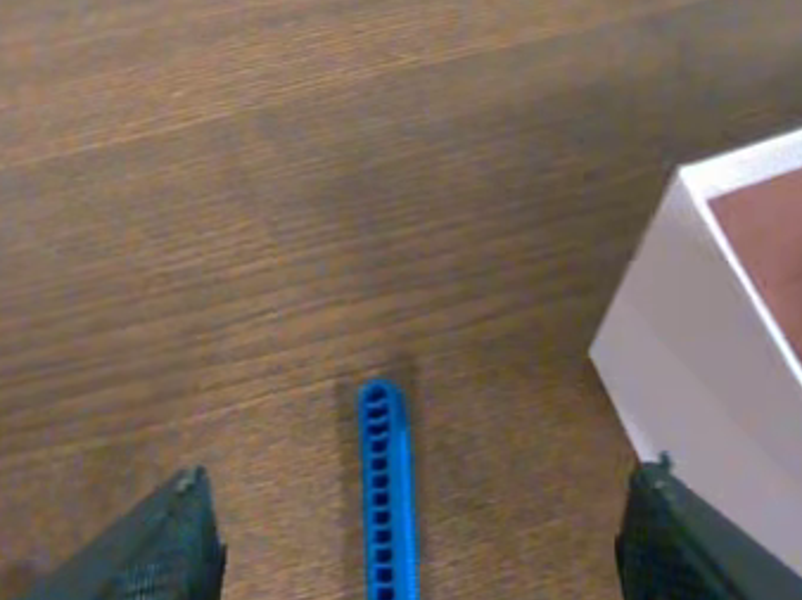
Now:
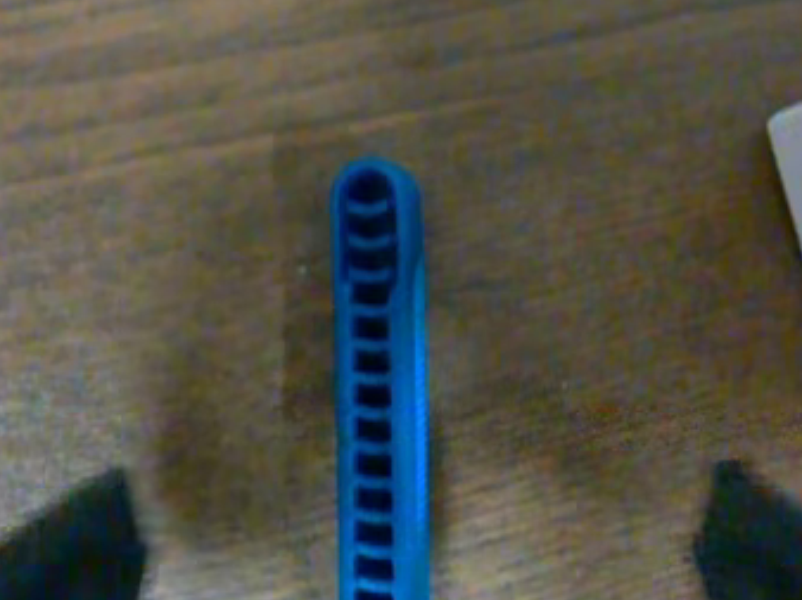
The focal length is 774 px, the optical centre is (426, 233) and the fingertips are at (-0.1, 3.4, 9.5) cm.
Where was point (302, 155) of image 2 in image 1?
[346, 388]
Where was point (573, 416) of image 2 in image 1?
[498, 519]
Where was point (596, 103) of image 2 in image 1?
[498, 350]
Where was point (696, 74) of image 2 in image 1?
[551, 332]
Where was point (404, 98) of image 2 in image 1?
[397, 356]
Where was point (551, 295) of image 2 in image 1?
[480, 451]
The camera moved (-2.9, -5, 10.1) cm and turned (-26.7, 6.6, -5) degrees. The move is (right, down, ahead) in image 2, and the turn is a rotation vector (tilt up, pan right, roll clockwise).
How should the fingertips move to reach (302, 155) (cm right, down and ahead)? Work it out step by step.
Same point in image 1: (346, 388)
Lens distortion: small
Without the rotation = (346, 388) rotated by (26.7, -6.6, 5) degrees = (253, 7)
Disparity in y = 7 - 155 = -148 px
Pixels from centre = 7 - 233 = -226 px
Depth = (focal length * move down - pixels from centre * move ahead) / disparity = (774 * (-5) - (-226) * 10.1) / (-148) = (-3870 - (-2282.6)) / (-148) = -1587.4 / (-148) = 10.7 cm
Right of the camera = (x - centre x) * depth / focal length = (302 - 426) * 10.7 / 774 = -1.7 cm
Down from the camera = (y - centre y) * depth / focal length = (155 - 233) * 10.7 / 774 = -1.1 cm
Offset = (right, down, depth) - fingertips = (-1.7, -1.1, 10.7) - (-0.1, 3.4, 9.5) = (-1.6, -4.5, 1.2) cm
Would the fingertips close on that exact spot? no
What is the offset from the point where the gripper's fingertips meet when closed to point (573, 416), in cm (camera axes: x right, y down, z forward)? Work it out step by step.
Same point in image 1: (498, 519)
Lens distortion: small
Without the rotation = (498, 519) rotated by (26.7, -6.6, 5) degrees = (397, 147)
Disparity in y = 147 - 416 = -269 px
Pixels from centre = 147 - 233 = -86 px
Depth = (focal length * move down - pixels from centre * move ahead) / disparity = (774 * (-5) - (-86) * 10.1) / (-269) = (-3870 - (-868.6)) / (-269) = -3001.4 / (-269) = 11.2 cm
Right of the camera = (x - centre x) * depth / focal length = (573 - 426) * 11.2 / 774 = 2.1 cm
Down from the camera = (y - centre y) * depth / focal length = (416 - 233) * 11.2 / 774 = 2.6 cm
Offset = (right, down, depth) - fingertips = (2.1, 2.6, 11.2) - (-0.1, 3.4, 9.5) = (2.2, -0.8, 1.7) cm
Would the fingertips close on that exact spot? no
